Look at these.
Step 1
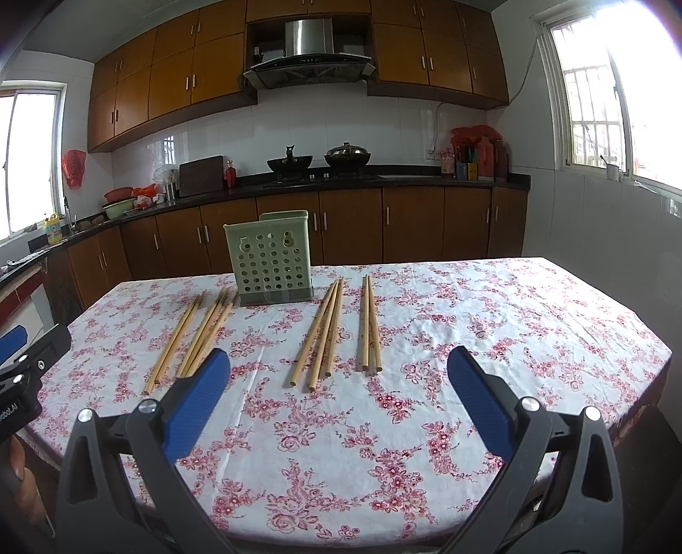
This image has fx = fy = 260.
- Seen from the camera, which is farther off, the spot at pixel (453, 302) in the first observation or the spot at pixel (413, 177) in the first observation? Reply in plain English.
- The spot at pixel (413, 177) in the first observation.
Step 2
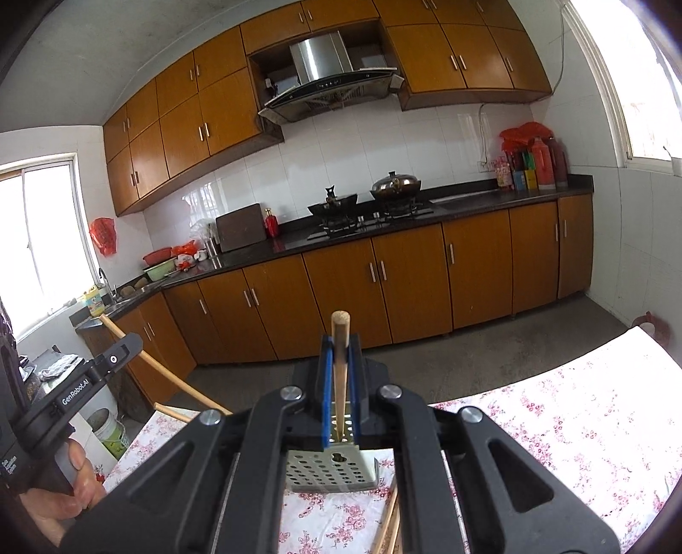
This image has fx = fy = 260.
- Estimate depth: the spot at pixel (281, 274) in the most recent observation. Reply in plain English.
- Approximately 1429 mm.
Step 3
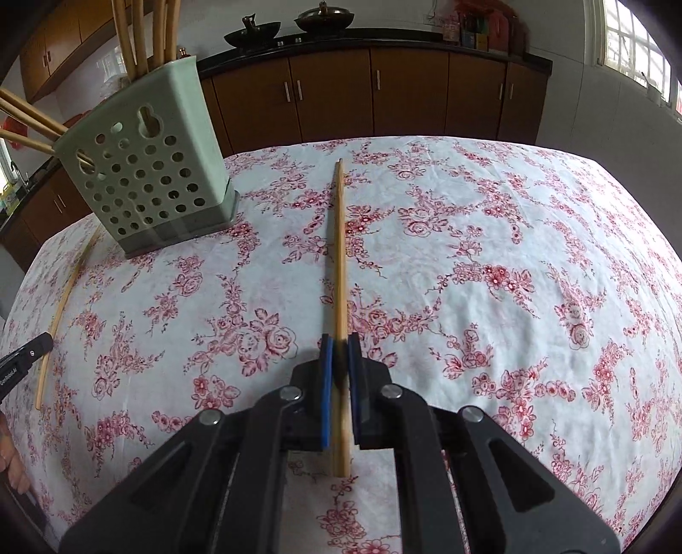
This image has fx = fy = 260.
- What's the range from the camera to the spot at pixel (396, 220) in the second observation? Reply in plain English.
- Close to 1338 mm.
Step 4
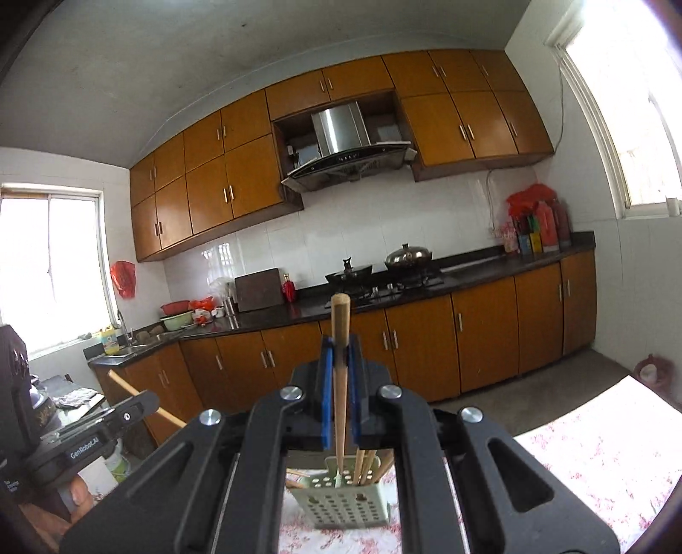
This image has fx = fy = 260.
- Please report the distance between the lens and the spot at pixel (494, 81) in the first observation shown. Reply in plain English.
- Depth: 1338 mm.
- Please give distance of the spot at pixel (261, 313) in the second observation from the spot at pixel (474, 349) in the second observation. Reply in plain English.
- My estimate is 1270 mm.
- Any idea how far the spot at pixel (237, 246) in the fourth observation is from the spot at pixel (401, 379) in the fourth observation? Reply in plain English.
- 1654 mm or so.
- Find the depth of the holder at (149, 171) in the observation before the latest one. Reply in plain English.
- The depth is 142 mm.
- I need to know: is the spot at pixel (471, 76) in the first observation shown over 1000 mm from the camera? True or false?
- True.
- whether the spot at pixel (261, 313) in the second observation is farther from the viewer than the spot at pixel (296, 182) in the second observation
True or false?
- False.
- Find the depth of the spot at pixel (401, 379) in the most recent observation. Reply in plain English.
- 1425 mm or so.
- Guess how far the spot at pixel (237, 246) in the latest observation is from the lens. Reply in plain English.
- The camera is 2107 mm from the spot at pixel (237, 246) in the latest observation.
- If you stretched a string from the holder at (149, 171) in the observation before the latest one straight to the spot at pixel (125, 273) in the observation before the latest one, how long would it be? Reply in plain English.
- ~101 mm
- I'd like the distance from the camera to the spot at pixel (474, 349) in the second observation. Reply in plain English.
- Around 1307 mm.
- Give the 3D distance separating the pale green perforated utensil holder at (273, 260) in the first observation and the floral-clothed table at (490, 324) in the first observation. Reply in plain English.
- They're about 344 mm apart.
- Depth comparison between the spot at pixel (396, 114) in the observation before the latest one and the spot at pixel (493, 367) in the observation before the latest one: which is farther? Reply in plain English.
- It would be the spot at pixel (396, 114) in the observation before the latest one.
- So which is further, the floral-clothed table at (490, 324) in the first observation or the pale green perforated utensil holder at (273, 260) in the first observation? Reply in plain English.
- The pale green perforated utensil holder is more distant.
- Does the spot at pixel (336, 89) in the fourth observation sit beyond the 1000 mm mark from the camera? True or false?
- True.
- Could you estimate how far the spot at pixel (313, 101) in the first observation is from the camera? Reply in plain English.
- Around 1703 mm.
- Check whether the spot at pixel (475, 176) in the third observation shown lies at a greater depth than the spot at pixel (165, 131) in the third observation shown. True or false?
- True.
